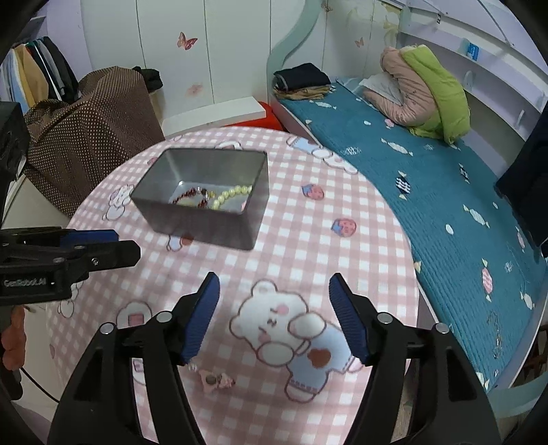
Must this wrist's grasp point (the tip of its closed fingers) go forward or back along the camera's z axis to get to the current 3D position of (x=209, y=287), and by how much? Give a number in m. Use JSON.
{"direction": "back", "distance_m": 0.029}

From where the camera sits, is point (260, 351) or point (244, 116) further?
point (244, 116)

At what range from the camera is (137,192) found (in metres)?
0.208

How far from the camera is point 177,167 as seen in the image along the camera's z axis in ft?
0.893

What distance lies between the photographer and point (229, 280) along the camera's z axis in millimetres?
211

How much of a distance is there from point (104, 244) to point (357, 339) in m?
0.150

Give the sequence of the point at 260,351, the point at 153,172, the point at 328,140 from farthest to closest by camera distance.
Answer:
the point at 328,140, the point at 153,172, the point at 260,351

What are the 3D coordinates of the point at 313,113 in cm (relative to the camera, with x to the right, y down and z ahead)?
(21.0, -57.1, 99.0)

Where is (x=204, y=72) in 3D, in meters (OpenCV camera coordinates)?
(-0.425, -0.933, 1.024)

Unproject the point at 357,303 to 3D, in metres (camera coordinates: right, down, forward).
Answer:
(0.037, 0.036, 0.084)

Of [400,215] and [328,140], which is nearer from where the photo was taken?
[400,215]

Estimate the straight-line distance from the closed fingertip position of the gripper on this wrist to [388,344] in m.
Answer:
0.082

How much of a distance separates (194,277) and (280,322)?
10.3cm

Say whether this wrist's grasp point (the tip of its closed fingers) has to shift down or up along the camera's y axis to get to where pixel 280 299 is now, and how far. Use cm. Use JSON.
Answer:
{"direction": "down", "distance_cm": 3.8}

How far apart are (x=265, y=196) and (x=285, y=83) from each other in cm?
107.5

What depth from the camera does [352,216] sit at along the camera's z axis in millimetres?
255

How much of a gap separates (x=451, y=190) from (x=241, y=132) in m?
0.885

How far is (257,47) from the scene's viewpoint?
0.986 meters

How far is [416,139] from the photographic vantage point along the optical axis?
0.899m

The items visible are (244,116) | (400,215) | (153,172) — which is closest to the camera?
(153,172)

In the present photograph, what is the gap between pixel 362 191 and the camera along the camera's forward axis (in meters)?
0.279

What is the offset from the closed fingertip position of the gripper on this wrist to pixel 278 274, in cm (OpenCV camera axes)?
(0.4, 1.7, 8.5)

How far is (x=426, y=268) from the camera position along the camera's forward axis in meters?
0.482

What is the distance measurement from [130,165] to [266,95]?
48.96 inches

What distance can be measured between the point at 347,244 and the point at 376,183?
554mm

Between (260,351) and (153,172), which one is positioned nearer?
(260,351)

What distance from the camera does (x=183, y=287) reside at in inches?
8.09
